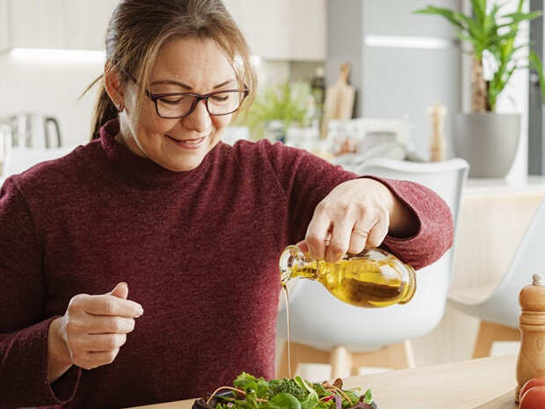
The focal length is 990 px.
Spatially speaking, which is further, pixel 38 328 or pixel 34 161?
pixel 34 161

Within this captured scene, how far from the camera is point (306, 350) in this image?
8.49ft

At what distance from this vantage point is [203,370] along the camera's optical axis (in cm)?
148

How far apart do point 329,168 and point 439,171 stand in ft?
3.09

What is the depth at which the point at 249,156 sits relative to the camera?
5.33ft

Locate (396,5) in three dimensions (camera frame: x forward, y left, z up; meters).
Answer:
(5.12, -0.64, 1.03)

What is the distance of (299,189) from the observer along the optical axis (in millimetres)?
1602

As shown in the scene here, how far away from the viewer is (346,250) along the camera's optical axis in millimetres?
1184

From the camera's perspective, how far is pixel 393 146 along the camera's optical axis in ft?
10.5

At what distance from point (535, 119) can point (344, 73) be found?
3.28 feet

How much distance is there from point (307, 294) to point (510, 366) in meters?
1.00

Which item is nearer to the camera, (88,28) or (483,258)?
(483,258)

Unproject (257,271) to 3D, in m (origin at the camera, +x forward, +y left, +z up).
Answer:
(1.54, 0.02, -0.10)

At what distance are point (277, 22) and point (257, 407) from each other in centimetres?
418

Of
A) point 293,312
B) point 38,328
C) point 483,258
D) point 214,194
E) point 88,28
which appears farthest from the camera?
point 88,28

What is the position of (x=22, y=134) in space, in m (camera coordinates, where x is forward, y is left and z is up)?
(4.61, 1.15, 0.32)

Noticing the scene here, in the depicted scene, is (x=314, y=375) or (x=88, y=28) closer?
(x=314, y=375)

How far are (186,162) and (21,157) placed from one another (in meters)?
0.76

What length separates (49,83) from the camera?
487 cm

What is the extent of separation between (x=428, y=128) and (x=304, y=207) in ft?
12.5

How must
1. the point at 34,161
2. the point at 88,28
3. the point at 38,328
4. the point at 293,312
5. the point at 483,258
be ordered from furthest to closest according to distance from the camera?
1. the point at 88,28
2. the point at 483,258
3. the point at 293,312
4. the point at 34,161
5. the point at 38,328

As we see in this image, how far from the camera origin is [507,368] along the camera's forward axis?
1467 mm

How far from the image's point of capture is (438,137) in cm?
336
